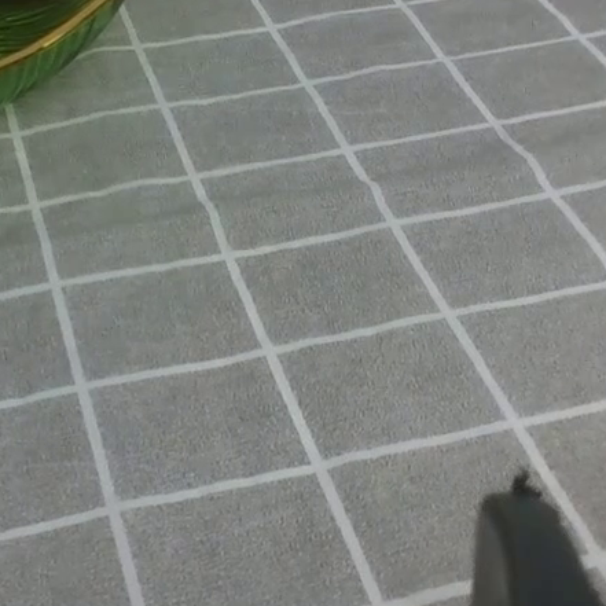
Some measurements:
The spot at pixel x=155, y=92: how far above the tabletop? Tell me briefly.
Its height is 0.0 inches.
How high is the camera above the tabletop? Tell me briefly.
It's 8.6 inches up.
